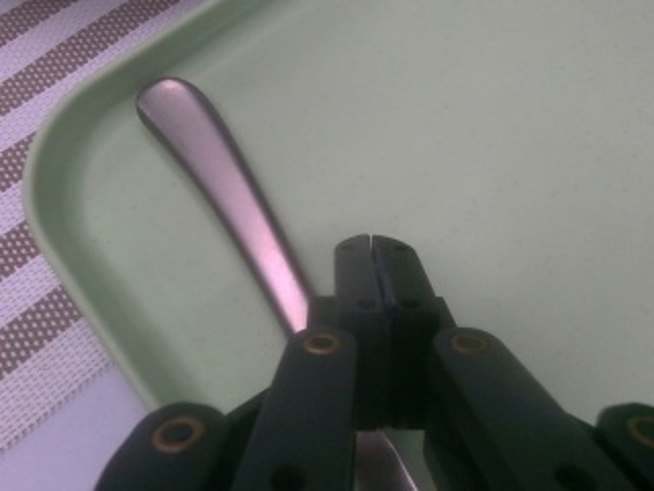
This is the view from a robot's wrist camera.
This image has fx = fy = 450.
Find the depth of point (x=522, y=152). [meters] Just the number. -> 0.126
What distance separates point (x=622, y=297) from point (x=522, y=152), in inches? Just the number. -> 1.8
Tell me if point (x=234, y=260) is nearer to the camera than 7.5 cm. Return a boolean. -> False
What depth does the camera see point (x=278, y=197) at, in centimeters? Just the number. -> 12.2
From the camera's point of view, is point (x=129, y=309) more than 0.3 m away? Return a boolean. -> False
